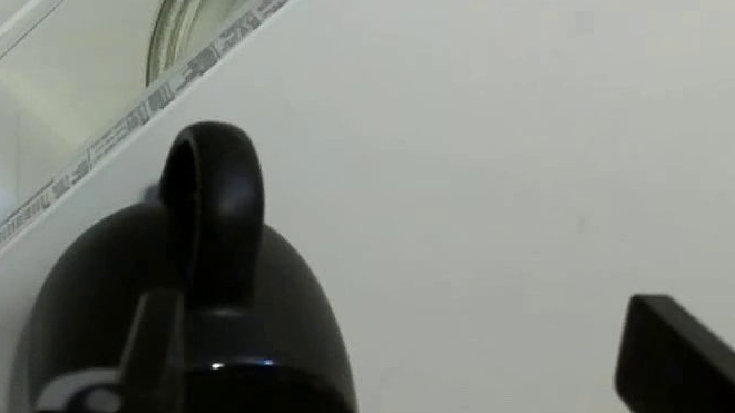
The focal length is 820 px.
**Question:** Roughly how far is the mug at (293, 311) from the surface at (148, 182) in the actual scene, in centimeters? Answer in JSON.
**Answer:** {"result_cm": 10.2}

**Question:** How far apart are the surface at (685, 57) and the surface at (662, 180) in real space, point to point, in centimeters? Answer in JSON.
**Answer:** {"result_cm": 5.8}

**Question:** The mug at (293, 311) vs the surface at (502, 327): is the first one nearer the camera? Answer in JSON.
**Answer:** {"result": true}

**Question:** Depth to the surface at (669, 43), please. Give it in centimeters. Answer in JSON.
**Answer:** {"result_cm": 34.9}

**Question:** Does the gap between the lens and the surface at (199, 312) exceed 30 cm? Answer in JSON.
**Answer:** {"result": false}

